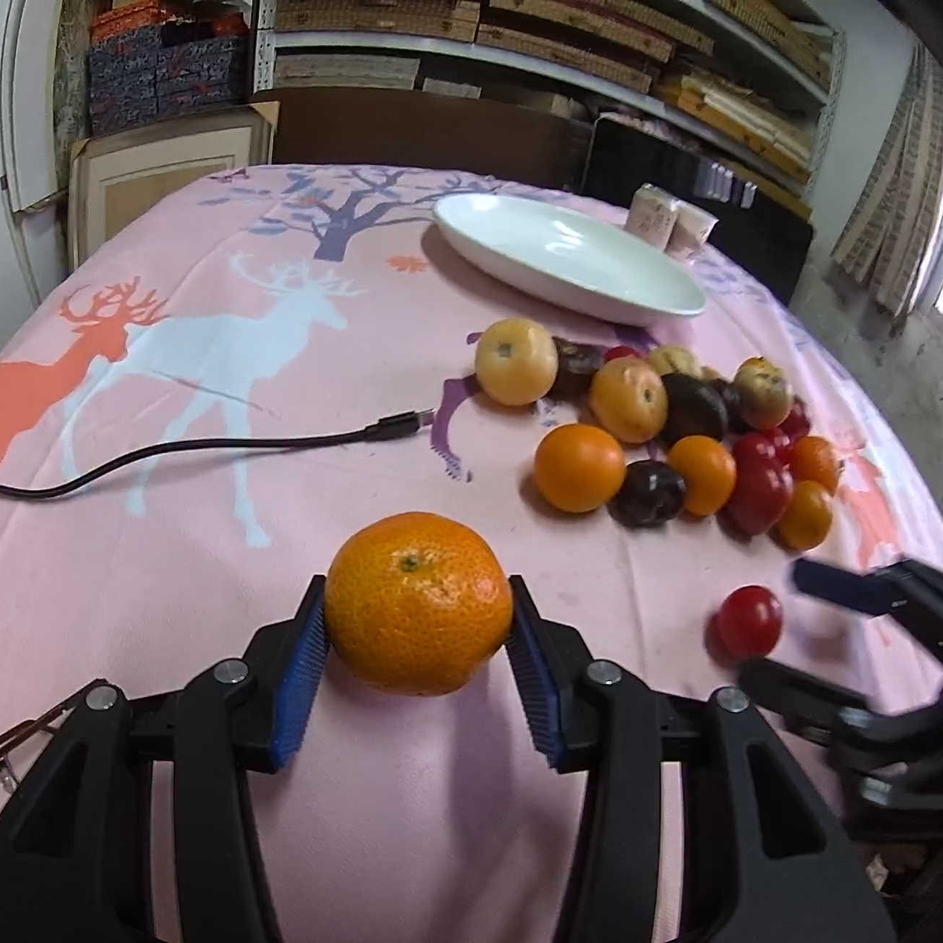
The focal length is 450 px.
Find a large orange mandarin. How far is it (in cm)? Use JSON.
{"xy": [419, 614], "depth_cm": 9.0}
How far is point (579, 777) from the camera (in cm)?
10.8
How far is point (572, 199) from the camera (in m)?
0.60
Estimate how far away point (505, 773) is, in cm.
10.8
